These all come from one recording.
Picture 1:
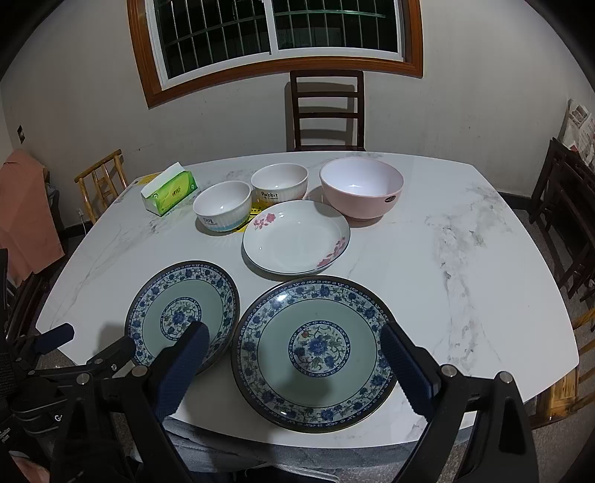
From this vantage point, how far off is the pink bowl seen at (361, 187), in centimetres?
43.3 cm
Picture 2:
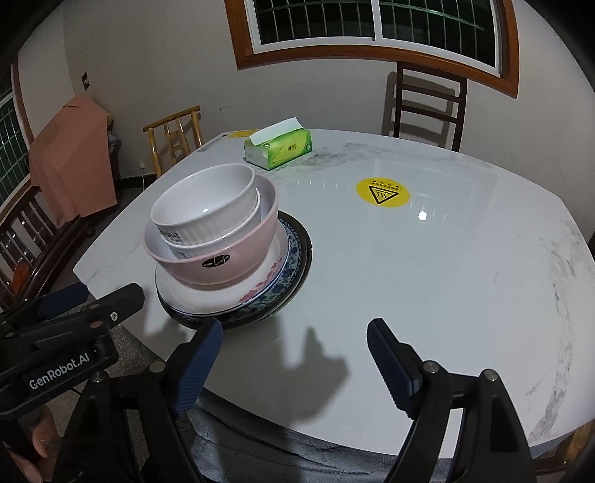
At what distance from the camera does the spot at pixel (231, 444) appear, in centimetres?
17.8 cm
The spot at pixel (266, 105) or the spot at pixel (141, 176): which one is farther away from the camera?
the spot at pixel (141, 176)
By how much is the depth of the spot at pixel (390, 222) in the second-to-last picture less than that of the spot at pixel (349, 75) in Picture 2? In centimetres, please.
44.3 cm
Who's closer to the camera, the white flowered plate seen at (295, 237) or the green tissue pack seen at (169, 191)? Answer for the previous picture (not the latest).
the white flowered plate
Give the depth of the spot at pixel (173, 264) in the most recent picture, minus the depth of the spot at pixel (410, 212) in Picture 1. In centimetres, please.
-24.0 cm
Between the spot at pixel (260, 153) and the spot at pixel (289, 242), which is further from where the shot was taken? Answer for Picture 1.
the spot at pixel (260, 153)
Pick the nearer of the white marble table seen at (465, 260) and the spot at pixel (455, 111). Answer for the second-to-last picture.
the white marble table seen at (465, 260)
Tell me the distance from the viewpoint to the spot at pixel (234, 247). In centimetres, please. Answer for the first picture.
39.2 cm
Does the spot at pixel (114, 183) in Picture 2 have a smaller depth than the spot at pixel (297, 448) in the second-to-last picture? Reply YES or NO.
NO
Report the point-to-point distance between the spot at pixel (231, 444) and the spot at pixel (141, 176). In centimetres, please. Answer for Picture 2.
246.2 cm
